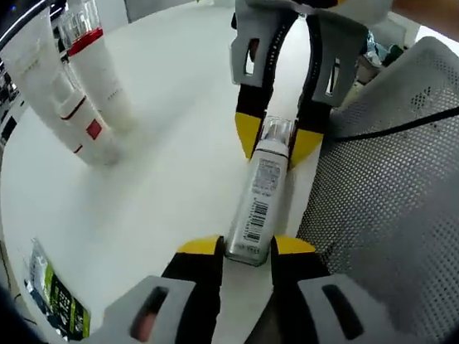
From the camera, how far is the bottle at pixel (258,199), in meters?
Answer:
The bottle at pixel (258,199) sits about 0.114 m away.
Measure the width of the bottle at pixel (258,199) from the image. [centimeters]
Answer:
Around 2.7 cm across.
